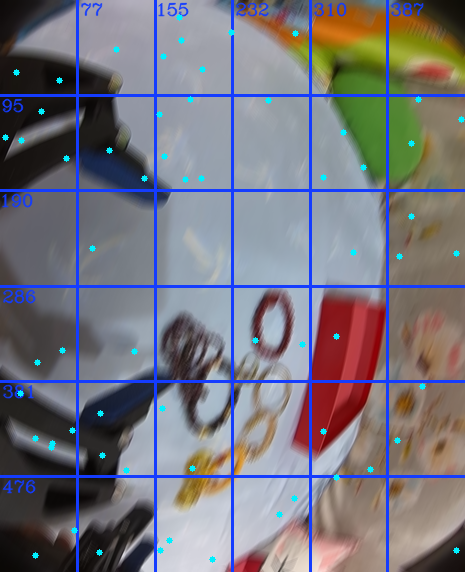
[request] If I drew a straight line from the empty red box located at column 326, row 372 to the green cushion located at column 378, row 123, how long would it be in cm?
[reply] 53.8 centimetres
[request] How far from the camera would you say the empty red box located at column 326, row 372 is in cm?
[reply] 24.7 centimetres
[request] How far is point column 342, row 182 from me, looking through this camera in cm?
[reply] 31.8 centimetres
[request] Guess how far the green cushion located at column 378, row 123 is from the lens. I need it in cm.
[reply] 31.8 centimetres
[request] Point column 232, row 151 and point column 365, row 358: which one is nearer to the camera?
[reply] Point column 232, row 151
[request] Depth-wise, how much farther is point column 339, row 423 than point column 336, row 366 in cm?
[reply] 9.0 centimetres
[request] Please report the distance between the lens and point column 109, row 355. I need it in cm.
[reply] 11.5 centimetres
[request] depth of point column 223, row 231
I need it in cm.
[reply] 16.6 centimetres
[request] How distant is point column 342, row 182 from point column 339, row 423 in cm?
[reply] 44.4 centimetres
